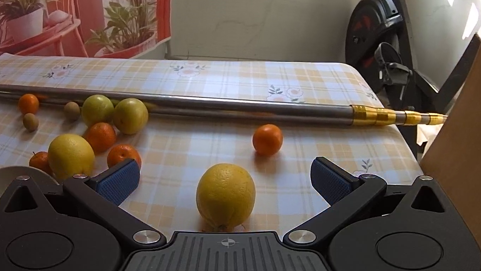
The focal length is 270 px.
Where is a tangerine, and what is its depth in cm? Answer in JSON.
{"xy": [267, 138], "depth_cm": 29.7}
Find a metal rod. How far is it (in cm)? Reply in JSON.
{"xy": [161, 104], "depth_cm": 35.5}
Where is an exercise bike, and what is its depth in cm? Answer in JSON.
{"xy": [379, 31], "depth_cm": 89.2}
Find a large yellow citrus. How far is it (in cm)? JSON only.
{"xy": [226, 188], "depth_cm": 21.2}
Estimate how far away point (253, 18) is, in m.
1.39
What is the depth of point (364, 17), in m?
1.08
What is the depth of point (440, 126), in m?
0.34
